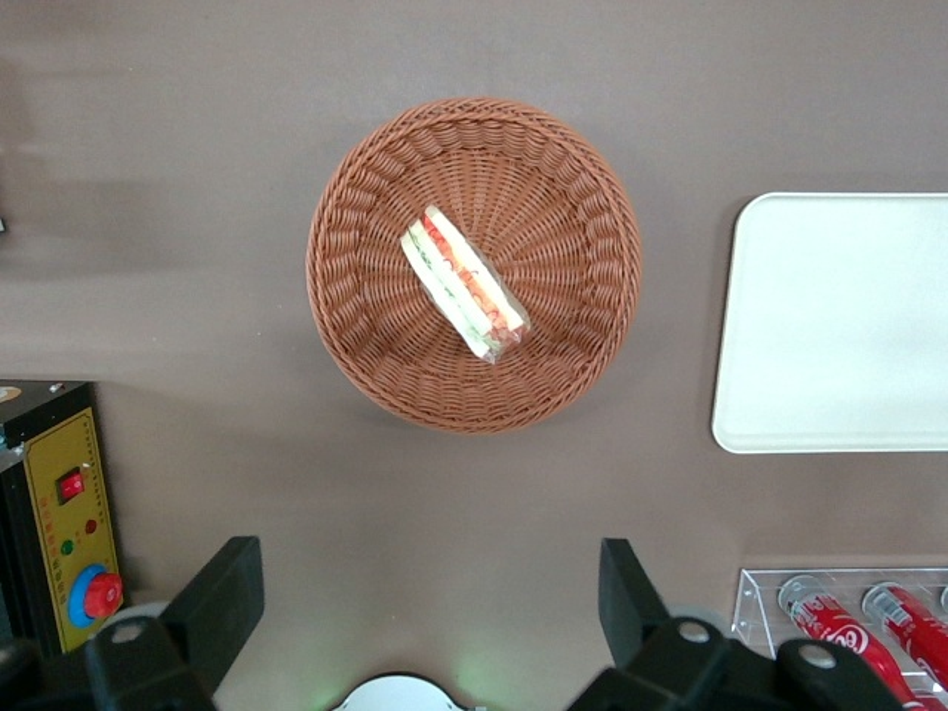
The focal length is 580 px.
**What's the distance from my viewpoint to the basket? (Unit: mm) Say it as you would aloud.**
Five hundred twenty-four millimetres.

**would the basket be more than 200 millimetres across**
Yes.

